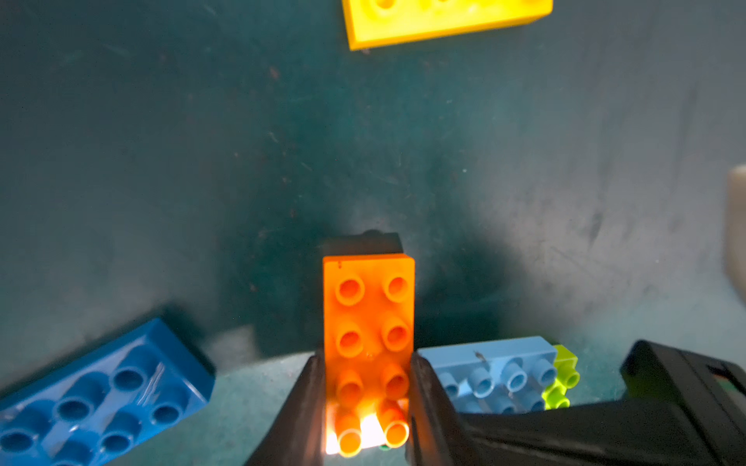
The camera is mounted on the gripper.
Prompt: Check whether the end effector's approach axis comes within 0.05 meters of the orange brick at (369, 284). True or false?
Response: true

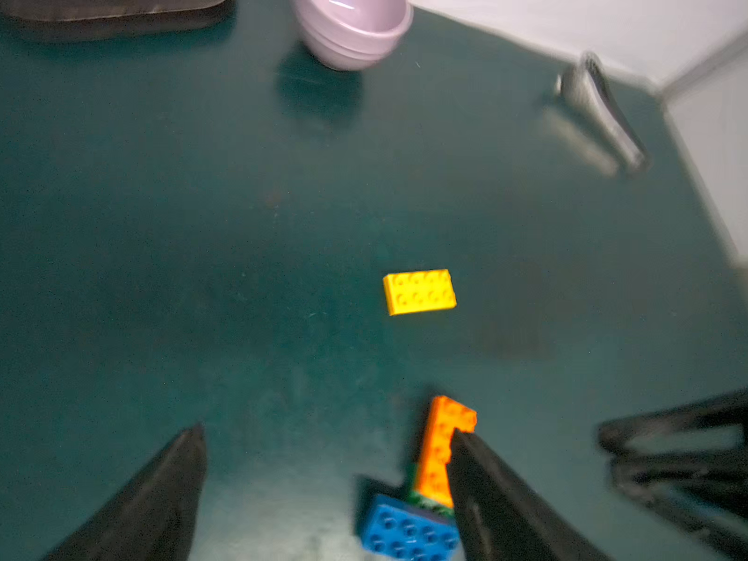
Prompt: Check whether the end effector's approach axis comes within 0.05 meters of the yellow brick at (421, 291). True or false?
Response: false

